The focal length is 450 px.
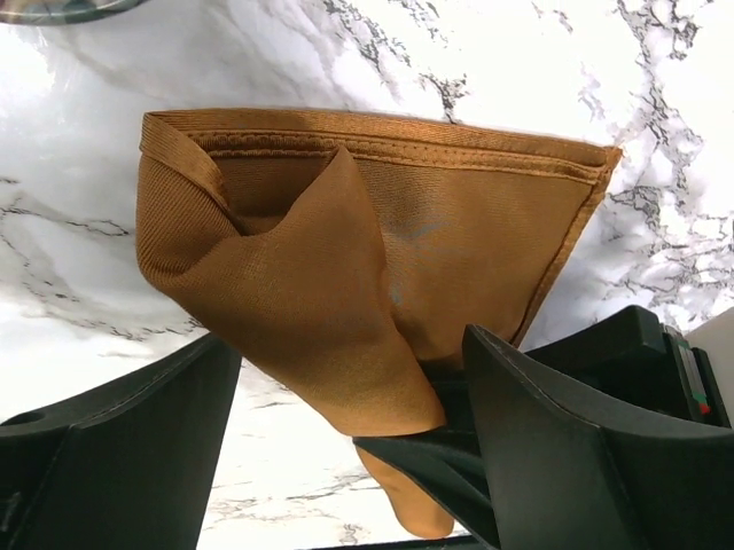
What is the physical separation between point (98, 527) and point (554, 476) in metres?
0.077

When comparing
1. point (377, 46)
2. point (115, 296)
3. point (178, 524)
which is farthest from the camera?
point (115, 296)

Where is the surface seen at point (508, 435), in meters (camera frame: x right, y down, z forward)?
(0.032, 0.036, 0.103)

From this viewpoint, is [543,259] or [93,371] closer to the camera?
[93,371]

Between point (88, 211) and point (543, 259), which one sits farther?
point (543, 259)

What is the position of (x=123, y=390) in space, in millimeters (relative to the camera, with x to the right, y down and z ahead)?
(-51, 23, 91)

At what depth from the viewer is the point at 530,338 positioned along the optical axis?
0.243 meters

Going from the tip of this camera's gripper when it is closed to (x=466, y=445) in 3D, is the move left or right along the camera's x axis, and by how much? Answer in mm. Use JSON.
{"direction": "right", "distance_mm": 43}

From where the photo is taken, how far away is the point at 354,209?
0.131 m

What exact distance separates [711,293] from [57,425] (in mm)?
340

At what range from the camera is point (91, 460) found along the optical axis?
0.071m

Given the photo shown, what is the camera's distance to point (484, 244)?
0.596 feet

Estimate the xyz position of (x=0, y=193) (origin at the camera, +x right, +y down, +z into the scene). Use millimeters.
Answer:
(-96, -23, 116)

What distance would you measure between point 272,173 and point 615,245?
171 mm

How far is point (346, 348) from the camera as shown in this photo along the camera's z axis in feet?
0.450

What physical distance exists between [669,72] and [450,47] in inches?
3.63

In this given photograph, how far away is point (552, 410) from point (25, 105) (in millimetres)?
134

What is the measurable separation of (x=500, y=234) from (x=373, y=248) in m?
0.065

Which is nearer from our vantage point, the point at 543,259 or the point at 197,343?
the point at 197,343

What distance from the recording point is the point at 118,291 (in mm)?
144

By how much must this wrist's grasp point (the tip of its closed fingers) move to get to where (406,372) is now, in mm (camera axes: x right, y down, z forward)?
(19, 14, 9)

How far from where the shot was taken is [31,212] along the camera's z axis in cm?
12.1

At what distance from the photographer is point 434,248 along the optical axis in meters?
0.174

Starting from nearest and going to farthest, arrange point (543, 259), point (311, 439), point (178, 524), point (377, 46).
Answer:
point (178, 524) < point (377, 46) < point (543, 259) < point (311, 439)

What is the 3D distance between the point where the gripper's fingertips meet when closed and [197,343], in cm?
4.8

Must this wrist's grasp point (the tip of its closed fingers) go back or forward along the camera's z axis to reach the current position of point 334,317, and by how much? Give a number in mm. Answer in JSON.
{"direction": "back", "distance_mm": 19}

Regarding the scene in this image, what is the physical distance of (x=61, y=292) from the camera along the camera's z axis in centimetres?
13.8
